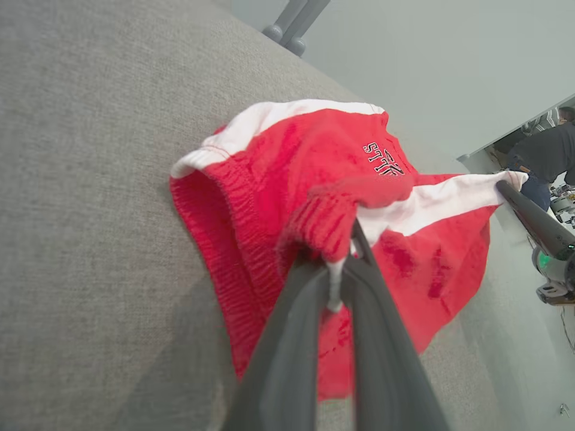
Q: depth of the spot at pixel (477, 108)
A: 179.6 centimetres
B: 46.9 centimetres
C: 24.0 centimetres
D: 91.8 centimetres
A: D
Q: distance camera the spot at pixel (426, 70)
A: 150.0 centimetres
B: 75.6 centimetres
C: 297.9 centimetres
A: B
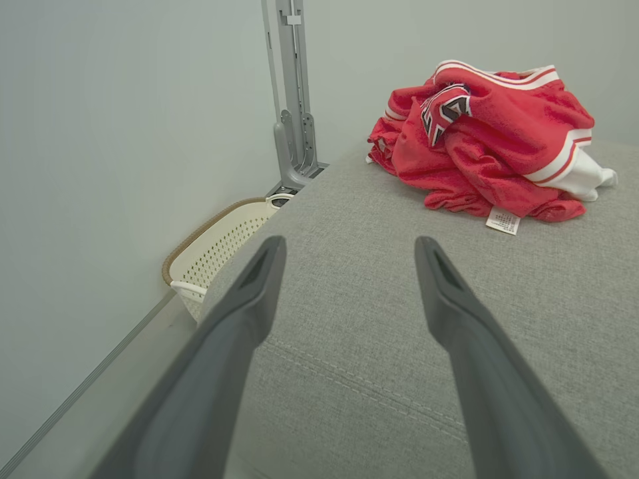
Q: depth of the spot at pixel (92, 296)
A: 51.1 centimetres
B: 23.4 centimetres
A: A
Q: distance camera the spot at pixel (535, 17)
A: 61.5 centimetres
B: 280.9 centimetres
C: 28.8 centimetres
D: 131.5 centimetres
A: A
